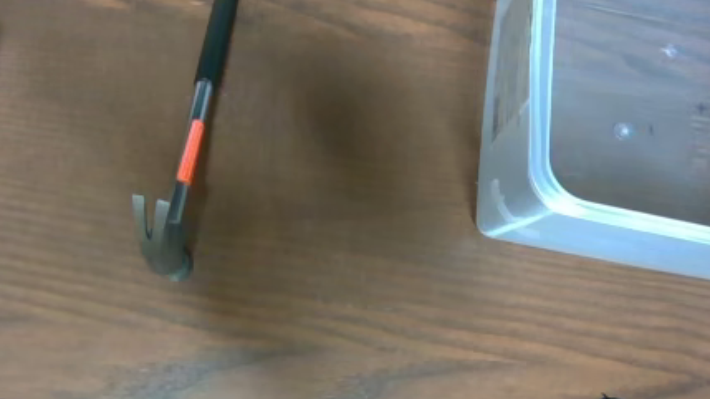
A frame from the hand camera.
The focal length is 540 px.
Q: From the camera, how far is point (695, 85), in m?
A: Maybe 0.352 metres.
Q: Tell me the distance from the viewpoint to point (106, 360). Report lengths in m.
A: Around 0.255 metres.
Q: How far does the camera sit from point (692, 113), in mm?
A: Looks like 345 millimetres.
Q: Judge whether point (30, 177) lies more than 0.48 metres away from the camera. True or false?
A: false
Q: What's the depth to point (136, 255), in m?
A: 0.272 metres, roughly.
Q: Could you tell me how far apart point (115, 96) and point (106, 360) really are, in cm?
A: Approximately 14.3 centimetres.
